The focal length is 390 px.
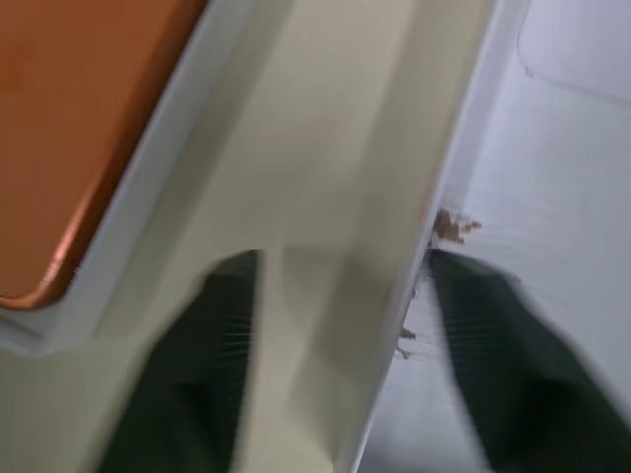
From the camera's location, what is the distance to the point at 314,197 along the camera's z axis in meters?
0.122

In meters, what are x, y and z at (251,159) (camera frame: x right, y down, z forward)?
(-0.019, -0.025, 0.124)

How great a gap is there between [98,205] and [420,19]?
0.377ft

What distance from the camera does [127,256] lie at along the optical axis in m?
0.117

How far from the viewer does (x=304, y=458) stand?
0.110 meters

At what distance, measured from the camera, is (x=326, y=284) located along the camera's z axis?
11.7 centimetres

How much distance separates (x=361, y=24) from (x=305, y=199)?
63 mm

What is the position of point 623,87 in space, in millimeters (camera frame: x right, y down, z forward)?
(99, -47, 122)

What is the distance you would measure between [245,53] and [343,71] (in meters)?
0.033

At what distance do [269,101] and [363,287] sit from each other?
0.066 metres

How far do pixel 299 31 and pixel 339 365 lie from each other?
0.108 metres

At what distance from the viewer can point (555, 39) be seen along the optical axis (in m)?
0.124

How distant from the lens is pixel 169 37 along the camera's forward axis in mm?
104

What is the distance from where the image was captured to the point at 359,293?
0.116m

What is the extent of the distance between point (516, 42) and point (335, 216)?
82mm

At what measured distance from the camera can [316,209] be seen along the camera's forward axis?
0.398 ft

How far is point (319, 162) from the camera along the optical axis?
124 mm

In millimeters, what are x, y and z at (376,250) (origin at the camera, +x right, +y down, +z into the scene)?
(20, 4, 118)
